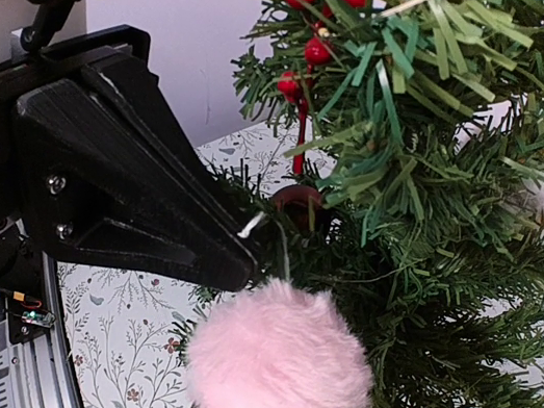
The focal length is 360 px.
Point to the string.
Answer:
(251, 225)

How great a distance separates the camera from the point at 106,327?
15.98 inches

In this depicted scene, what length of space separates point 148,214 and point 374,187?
0.058m

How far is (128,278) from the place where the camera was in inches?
18.08

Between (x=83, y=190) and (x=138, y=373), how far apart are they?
343 mm

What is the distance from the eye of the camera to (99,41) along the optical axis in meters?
0.113

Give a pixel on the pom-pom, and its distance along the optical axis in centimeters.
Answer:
(279, 379), 6.1 centimeters

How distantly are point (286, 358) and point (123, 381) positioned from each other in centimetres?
38.3

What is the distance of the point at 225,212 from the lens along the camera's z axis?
0.095 metres

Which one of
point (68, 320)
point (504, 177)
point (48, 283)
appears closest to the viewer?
point (504, 177)

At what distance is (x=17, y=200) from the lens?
0.100 meters

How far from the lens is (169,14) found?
0.536 m

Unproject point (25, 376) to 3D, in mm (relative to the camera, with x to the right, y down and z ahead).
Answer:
(-324, 227, 350)

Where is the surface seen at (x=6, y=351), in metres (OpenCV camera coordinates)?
(-0.374, 0.208, 0.373)

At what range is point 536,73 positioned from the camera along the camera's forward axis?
2.61 inches

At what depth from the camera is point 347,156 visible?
0.079 m

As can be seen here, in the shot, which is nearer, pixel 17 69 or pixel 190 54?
pixel 17 69

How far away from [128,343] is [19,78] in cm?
38.8

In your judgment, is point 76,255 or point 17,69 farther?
point 76,255
